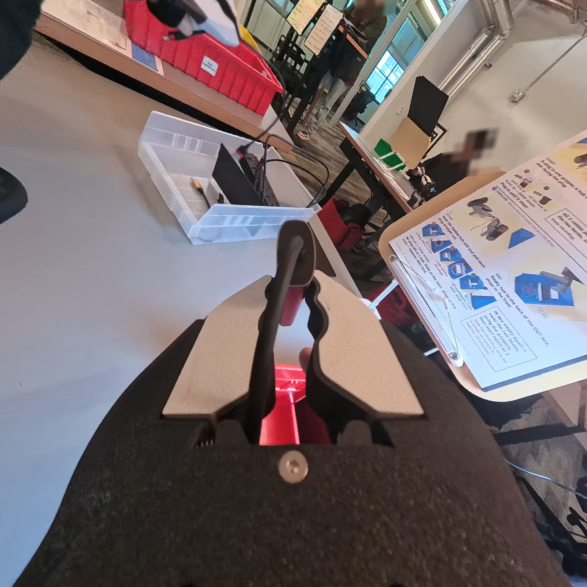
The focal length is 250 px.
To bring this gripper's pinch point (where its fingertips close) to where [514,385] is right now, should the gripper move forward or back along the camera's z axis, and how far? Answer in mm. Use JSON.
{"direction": "forward", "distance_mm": 195}

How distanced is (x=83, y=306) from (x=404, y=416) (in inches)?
13.62

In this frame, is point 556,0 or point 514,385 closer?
point 514,385

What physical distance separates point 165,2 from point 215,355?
0.358 meters

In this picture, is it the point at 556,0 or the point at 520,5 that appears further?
the point at 520,5

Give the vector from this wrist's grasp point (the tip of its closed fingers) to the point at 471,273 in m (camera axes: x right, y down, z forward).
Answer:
(0.289, -0.024, 0.255)

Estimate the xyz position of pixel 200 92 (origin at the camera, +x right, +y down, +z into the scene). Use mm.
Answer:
(-251, -541, 663)

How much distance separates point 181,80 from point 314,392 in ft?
2.821

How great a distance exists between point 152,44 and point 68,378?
31.90 inches

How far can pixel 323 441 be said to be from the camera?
0.975 feet

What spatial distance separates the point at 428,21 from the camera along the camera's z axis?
411.7 cm

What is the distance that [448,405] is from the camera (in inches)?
2.56

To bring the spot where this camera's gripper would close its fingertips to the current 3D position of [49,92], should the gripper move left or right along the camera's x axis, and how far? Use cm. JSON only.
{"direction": "left", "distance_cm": 43.0}

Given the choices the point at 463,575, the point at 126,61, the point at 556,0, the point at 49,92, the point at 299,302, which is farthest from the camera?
the point at 556,0

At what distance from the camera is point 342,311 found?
0.099 m

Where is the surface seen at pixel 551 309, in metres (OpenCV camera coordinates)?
(0.356, 0.022, 0.340)

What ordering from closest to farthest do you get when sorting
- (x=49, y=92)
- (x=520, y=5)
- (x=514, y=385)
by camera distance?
(x=514, y=385), (x=49, y=92), (x=520, y=5)

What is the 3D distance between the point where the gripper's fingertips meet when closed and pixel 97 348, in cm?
25.3

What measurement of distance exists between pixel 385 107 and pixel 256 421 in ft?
18.708

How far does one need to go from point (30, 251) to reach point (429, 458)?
411 millimetres

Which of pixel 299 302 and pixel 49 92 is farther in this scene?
pixel 49 92

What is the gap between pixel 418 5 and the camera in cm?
420.0

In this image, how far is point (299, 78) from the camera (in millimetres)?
3086

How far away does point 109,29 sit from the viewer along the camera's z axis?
1.883 feet

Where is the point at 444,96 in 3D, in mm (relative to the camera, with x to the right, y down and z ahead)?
(919, -1196, 1497)

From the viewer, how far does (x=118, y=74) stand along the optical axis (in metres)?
0.582

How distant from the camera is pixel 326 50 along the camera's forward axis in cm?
271.3
